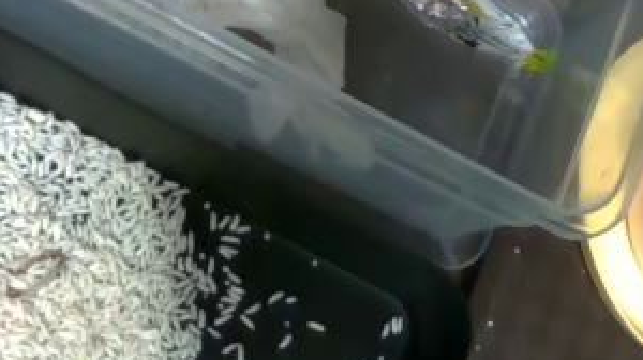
How far is the spot at (311, 103) away from the spot at (279, 286)? Answer in centimetres. Leave out the unit.
10.4
Relative to the camera, is the spot at (279, 103) nearer than the spot at (361, 352)?
yes
Work out how far the spot at (352, 305) is from the camera's viewpoint. Answer in centimetres. Leave out the unit.
28.1
Depth estimate for the spot at (311, 103), please. Answer in centimetres. Leave out the unit.
19.3
Which object has the greater depth, the spot at (56, 28) or the spot at (279, 286)?
spot at (279, 286)
What's the camera depth reading for the spot at (7, 114)? Answer in centimetres. Leave out the unit.
26.8
The spot at (279, 103) to the spot at (56, 28), how far? Answer in centimetres. Leave out the unit.
7.7
